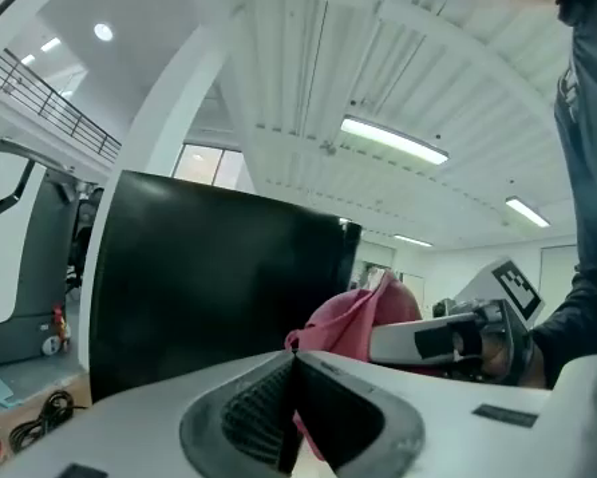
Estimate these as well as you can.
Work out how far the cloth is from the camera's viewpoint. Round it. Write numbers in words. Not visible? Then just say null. fifteen centimetres
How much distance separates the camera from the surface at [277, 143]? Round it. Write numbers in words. two hundred seventy-four centimetres
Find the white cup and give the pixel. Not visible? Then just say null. null
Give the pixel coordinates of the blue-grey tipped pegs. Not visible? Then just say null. null
